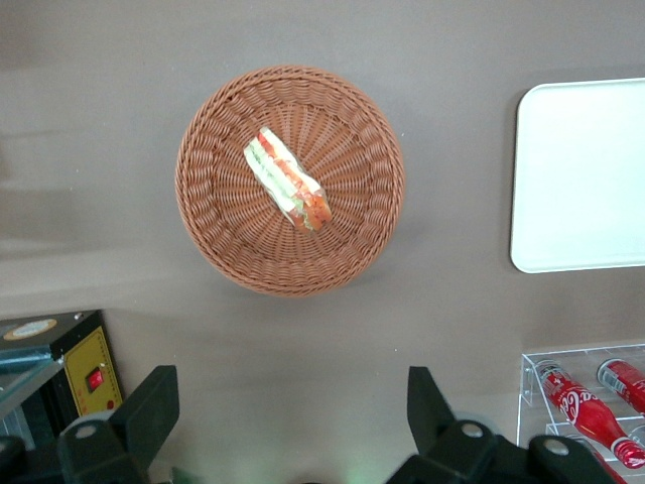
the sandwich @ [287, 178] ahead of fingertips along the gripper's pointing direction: 0.303 meters
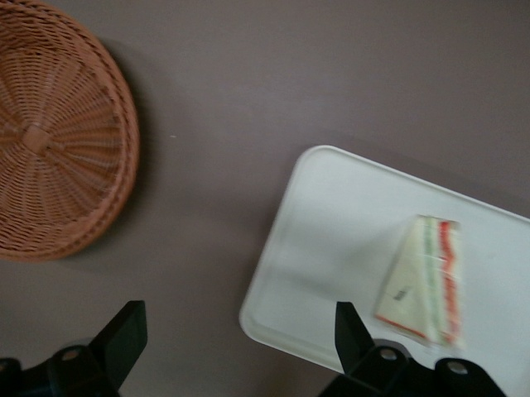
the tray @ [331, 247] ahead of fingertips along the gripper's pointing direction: 0.225 meters
